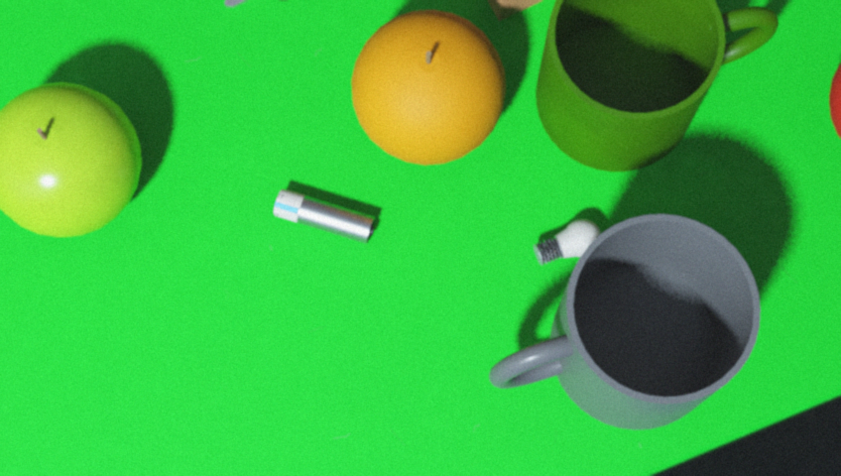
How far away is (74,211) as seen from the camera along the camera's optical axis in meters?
0.695

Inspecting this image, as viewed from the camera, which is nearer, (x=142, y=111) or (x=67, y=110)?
(x=67, y=110)

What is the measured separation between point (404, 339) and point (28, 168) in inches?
7.90

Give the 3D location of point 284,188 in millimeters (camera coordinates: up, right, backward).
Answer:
(25, -70, -752)

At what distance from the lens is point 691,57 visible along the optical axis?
74.3cm

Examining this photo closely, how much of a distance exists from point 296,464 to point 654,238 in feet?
0.677

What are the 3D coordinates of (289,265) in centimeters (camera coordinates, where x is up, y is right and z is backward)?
(-1.4, -6.7, -74.2)

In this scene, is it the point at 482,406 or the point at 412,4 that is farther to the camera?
the point at 412,4

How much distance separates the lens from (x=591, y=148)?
0.727 metres

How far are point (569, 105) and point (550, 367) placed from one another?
0.126 metres

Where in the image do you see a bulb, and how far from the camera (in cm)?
(567, 242), 72.8 cm

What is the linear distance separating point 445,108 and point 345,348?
13.2cm

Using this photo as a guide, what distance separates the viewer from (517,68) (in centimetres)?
76.9

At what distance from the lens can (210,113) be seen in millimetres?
763

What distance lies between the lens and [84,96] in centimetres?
70.2

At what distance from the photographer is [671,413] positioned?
2.183ft

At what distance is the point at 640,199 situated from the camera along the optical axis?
29.53 inches
